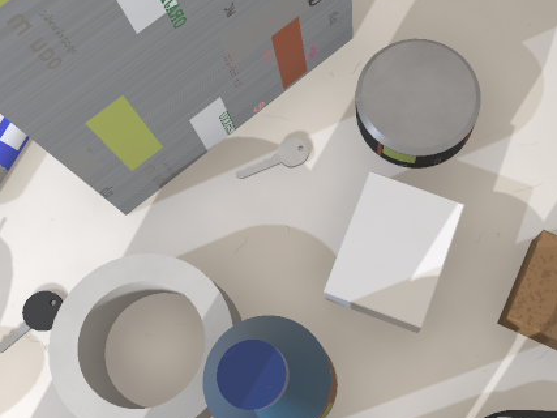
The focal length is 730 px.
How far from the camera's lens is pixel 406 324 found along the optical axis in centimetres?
45.7

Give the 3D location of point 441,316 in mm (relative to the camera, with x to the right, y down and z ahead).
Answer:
(110, 72, 480)

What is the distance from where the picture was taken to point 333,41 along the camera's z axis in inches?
20.49

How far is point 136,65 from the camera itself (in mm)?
388

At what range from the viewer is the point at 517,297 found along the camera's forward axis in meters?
0.442

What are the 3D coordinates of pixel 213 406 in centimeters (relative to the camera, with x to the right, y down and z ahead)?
(-3.1, 9.6, 36.0)

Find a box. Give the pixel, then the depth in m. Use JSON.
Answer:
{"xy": [394, 252], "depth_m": 0.460}

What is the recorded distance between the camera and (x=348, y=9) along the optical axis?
49.8 centimetres

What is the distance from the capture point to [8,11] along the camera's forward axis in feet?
0.995

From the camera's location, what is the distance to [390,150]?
485mm

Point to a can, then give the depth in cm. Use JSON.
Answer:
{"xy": [416, 102], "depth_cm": 48.4}

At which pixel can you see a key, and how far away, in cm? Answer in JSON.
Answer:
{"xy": [34, 318], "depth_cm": 50.7}

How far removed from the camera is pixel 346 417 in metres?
0.470
